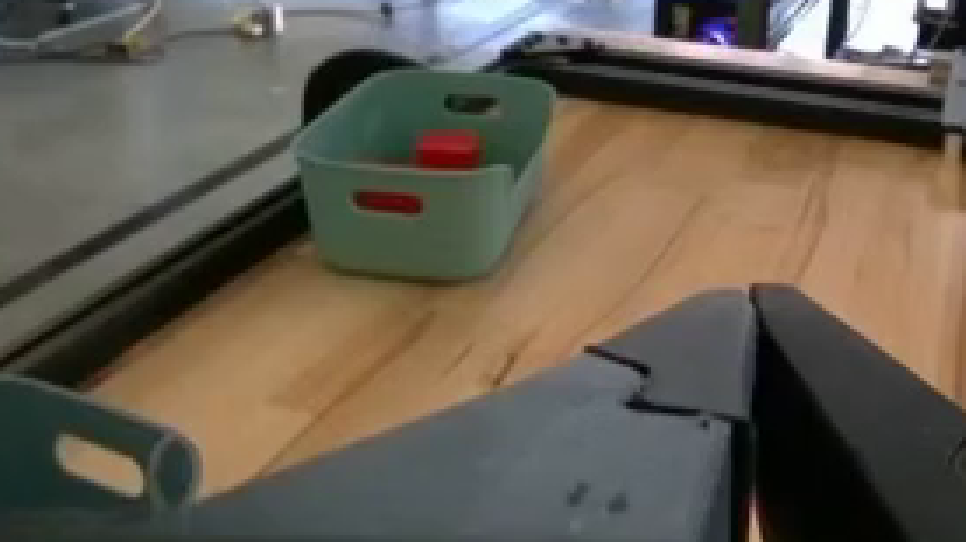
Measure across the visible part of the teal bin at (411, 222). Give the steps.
True size ≈ 11.4 cm
Edge pixels: (302, 174), (540, 174)
Size in the image = 540 - 302 = 238 px
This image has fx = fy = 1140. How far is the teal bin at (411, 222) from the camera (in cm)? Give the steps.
Distance from the camera = focal length · true size / size in the image = 1140 · 11.4 / 238 = 54.6 cm
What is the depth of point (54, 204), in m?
2.62
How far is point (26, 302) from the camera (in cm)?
219.0
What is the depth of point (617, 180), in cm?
66.6
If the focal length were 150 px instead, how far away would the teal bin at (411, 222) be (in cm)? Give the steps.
Distance from the camera = focal length · true size / size in the image = 150 · 11.4 / 238 = 7.2 cm
